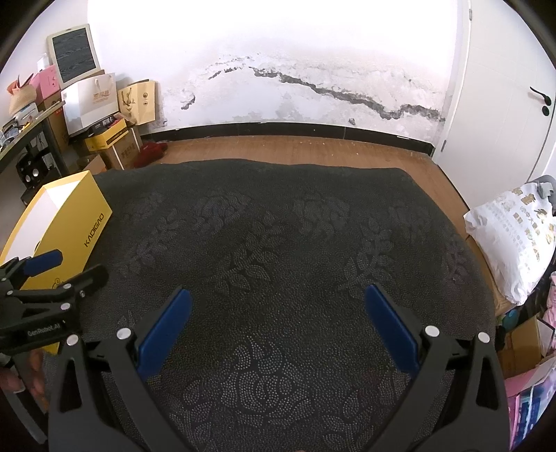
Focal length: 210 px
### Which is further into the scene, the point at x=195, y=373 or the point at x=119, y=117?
The point at x=119, y=117

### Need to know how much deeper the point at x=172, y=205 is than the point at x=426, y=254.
7.0cm

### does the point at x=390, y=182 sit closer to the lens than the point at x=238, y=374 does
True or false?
False

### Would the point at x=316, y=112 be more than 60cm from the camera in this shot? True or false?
True

